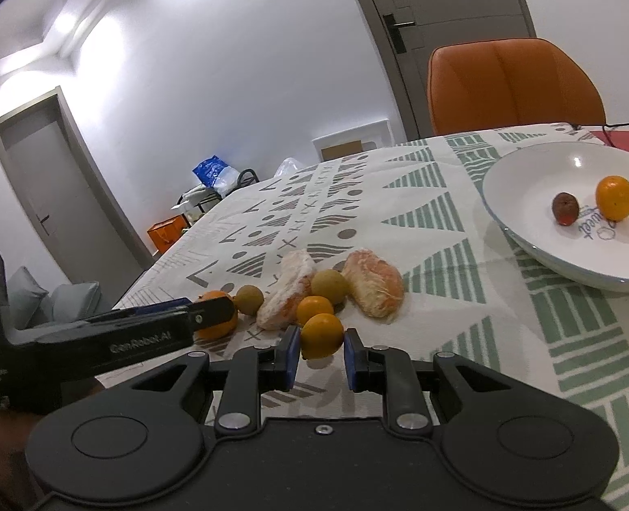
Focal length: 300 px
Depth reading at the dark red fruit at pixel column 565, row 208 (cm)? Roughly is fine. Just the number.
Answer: 17
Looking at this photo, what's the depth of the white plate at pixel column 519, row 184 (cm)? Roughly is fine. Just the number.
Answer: 22
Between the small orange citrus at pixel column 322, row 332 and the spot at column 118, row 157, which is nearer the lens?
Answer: small orange citrus at pixel column 322, row 332
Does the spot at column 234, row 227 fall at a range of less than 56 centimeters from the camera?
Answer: Yes
